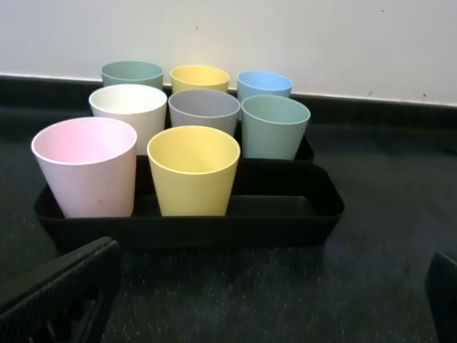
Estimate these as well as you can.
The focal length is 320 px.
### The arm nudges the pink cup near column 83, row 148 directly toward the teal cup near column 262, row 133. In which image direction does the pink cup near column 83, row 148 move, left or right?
right

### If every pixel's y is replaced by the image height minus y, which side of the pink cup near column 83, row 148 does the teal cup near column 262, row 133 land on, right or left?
right

